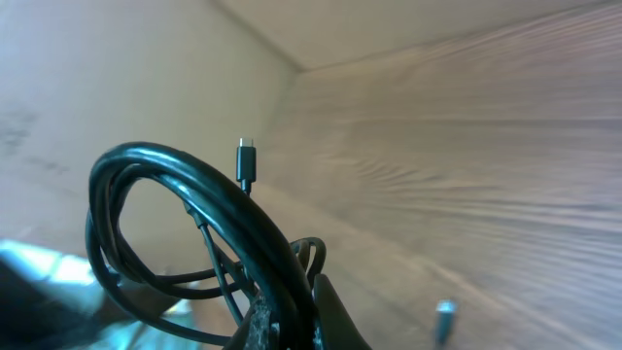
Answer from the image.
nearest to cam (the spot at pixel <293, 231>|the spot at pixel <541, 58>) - The spot at pixel <541, 58>
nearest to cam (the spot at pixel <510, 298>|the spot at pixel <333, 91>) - The spot at pixel <510, 298>
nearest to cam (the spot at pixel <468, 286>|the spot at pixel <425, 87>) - The spot at pixel <468, 286>
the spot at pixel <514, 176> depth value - 37.8 cm
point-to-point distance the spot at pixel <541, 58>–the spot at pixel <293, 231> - 51.3 cm
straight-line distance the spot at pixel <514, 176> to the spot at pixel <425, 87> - 24.0 cm
